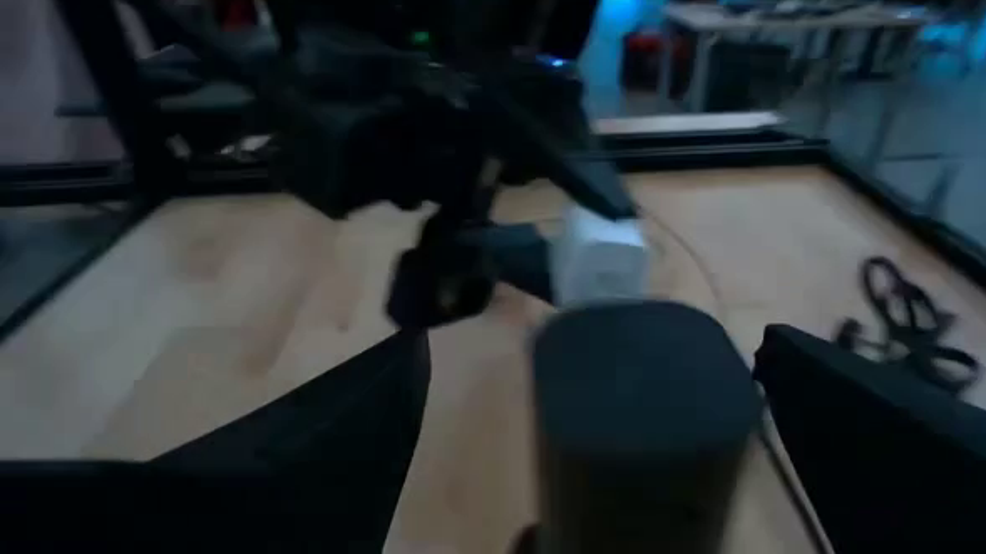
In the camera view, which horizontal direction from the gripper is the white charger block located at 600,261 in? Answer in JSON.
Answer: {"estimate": "right"}
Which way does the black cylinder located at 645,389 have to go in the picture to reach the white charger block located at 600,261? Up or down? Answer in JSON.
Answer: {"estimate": "up"}
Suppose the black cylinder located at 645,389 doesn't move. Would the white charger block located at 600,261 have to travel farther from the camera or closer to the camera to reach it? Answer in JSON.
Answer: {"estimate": "closer"}
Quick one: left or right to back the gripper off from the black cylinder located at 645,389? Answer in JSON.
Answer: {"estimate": "left"}
